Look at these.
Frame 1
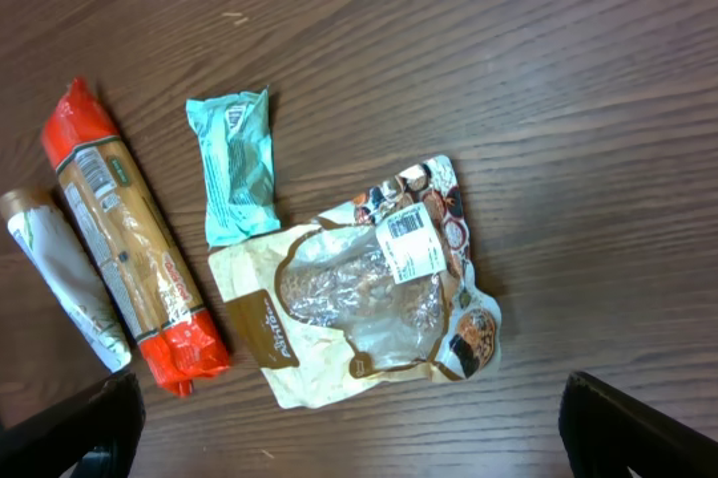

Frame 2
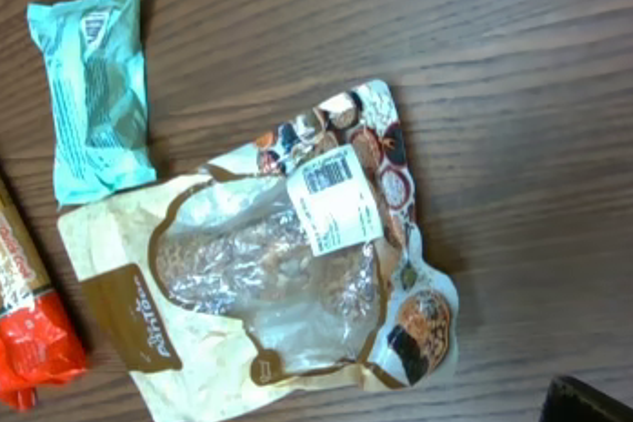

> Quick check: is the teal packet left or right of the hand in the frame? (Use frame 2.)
left
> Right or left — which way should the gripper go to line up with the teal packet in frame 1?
left
